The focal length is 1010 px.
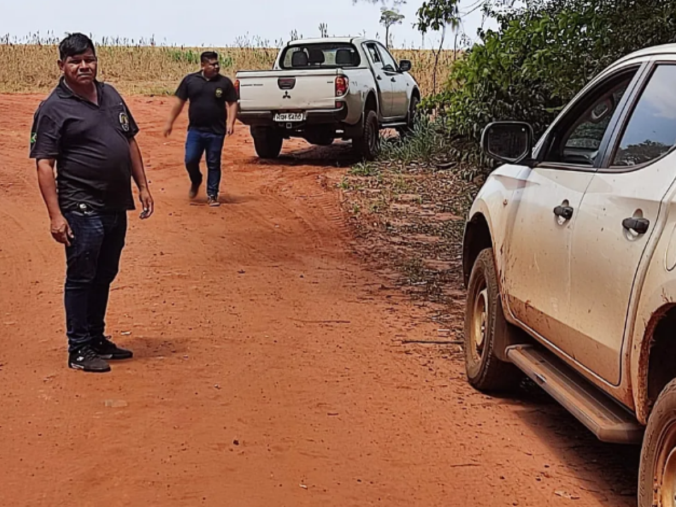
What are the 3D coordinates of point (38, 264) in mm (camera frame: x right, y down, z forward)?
(-2743, 99, 9256)

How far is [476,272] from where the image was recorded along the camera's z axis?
5961 mm

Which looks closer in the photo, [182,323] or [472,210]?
[472,210]

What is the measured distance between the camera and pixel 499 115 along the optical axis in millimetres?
11423

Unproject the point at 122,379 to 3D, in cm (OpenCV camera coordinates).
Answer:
(-127, 74, 596)

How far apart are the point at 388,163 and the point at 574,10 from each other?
8.19m

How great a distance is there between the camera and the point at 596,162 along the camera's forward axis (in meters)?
4.47

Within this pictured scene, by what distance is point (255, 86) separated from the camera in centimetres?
1557

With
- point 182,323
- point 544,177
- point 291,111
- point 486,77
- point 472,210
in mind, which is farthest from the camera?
point 291,111

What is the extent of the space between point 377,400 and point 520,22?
4440 millimetres

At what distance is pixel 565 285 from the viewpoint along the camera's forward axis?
443 centimetres

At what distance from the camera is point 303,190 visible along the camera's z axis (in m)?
14.0

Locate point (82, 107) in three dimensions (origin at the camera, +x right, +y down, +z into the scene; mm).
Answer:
(-1490, -854, 5902)

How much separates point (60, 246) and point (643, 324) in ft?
24.5

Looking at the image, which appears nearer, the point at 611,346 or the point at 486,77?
the point at 611,346

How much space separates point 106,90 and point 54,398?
1.88m

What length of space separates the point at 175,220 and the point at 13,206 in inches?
87.2

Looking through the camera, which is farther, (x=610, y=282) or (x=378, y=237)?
(x=378, y=237)

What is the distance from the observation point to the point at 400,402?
18.4ft

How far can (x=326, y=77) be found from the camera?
50.2 feet

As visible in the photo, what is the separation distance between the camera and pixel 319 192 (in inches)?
546

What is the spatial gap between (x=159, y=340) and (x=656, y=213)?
4.06 m

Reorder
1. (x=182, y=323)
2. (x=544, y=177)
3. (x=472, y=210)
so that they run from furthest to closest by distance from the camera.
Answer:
1. (x=182, y=323)
2. (x=472, y=210)
3. (x=544, y=177)
